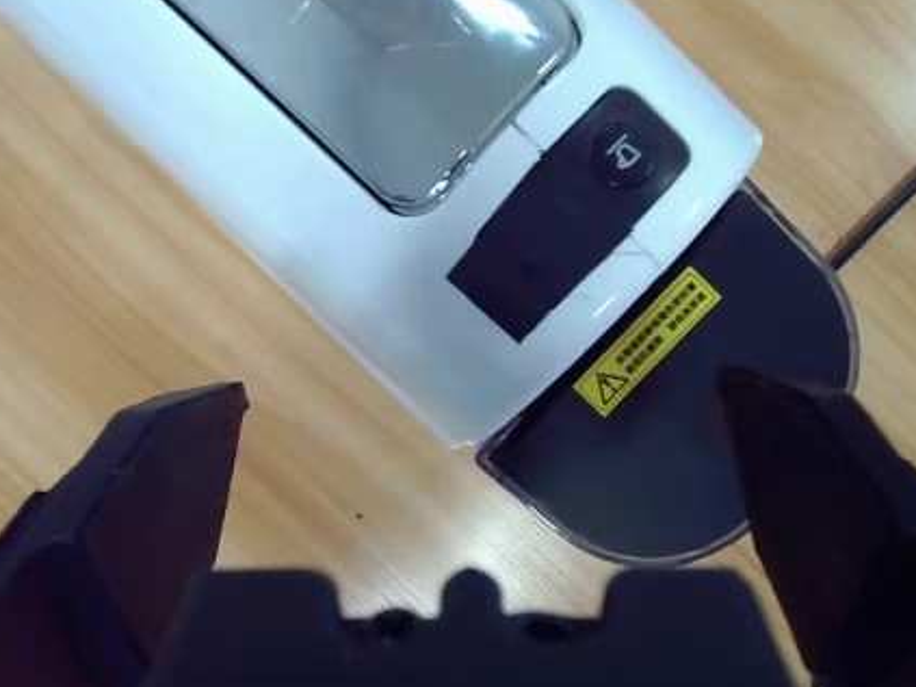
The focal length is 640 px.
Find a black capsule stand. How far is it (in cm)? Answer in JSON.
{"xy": [635, 484], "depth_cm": 17.6}
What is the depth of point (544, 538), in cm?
34.7
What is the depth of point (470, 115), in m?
0.118
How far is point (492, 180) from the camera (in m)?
0.118
